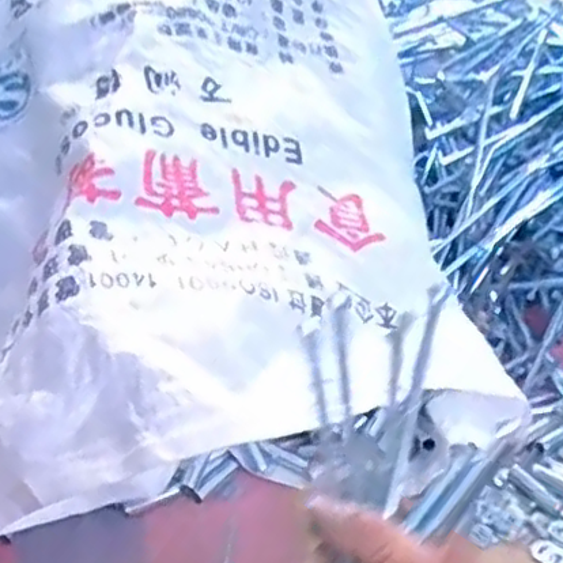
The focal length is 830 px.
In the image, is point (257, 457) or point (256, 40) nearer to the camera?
point (257, 457)

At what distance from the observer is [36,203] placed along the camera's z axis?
65.8cm

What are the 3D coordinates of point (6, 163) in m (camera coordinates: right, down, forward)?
(-0.229, -0.096, 0.699)

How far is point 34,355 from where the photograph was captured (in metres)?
0.486

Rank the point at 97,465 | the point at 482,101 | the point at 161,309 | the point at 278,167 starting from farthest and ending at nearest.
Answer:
the point at 482,101, the point at 278,167, the point at 161,309, the point at 97,465

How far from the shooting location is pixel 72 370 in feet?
1.538

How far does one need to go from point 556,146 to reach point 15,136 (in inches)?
18.91

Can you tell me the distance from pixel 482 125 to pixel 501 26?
0.158 meters

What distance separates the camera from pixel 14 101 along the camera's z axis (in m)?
0.754

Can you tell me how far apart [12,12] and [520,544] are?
65.4 cm

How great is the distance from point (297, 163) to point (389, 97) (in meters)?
0.165

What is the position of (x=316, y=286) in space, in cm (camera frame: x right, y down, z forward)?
(2.4, 0.4, 59.0)

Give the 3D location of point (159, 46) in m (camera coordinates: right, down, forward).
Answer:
(-0.100, -0.189, 0.706)

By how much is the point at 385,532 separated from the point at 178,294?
0.731 feet

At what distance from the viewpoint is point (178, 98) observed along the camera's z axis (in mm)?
665

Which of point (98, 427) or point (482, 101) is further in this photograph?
point (482, 101)

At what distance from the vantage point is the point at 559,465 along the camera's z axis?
598 millimetres

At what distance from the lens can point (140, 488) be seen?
0.546 metres

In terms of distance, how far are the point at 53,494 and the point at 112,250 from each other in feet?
0.556

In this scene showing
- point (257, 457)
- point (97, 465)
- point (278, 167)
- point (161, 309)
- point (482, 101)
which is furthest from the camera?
point (482, 101)

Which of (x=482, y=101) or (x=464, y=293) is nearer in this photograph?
(x=464, y=293)

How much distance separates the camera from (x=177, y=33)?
724 millimetres

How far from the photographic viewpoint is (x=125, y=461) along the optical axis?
0.432 m
